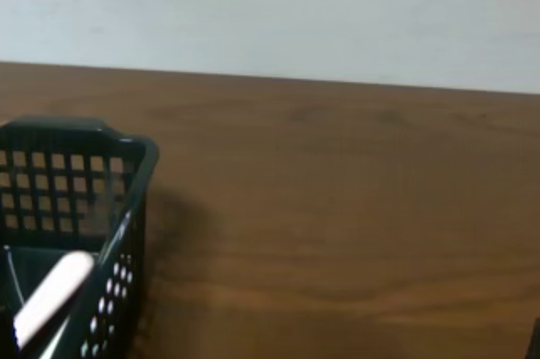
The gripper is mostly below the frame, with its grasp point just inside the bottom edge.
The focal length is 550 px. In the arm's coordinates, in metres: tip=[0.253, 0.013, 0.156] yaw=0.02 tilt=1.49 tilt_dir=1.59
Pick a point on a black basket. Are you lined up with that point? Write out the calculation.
Black basket: at (20, 193)
Where the gripper would land if lowered straight down: below the picture
Error right in the picture ≈ -0.157 m
Error up in the picture ≈ 0.217 m
Picture right, in the arm's axes = (cos(yaw), sin(yaw)) = (cos(0.02), sin(0.02)) = (1.000, 0.020)
Picture up, in the arm's axes = (-sin(yaw), cos(yaw)) = (-0.020, 1.000)
Move = error right * picture right + error up * picture up = -0.157 * (1.000, 0.020) + 0.217 * (-0.020, 1.000) = (-0.161, 0.214) m
New position = tip + move = (0.253, 0.013) + (-0.161, 0.214) = (0.092, 0.227) m
Distance to move = sqrt((-0.161)^2 + 0.214^2) = 0.268 m
Lined up (within 0.02 m)? 0.268 >= 0.02, so no
